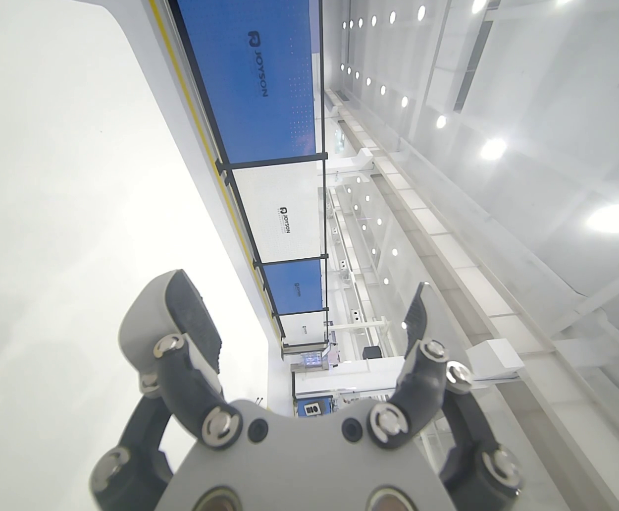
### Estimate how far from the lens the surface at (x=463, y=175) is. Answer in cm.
Along the camera's viewing axis, the surface at (x=463, y=175) is 313.5 centimetres out.

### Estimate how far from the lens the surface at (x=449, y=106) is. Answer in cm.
Along the camera's viewing axis, the surface at (x=449, y=106) is 319.9 centimetres out.

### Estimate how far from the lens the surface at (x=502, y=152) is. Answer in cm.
Along the camera's viewing axis, the surface at (x=502, y=152) is 254.0 centimetres out.

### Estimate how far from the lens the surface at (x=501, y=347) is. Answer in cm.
Along the camera's viewing axis, the surface at (x=501, y=347) is 227.1 centimetres out.

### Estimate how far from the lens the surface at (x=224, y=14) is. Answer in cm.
Along the camera's viewing axis, the surface at (x=224, y=14) is 148.1 centimetres out.

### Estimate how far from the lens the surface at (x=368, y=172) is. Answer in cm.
Along the camera's viewing axis, the surface at (x=368, y=172) is 537.6 centimetres out.

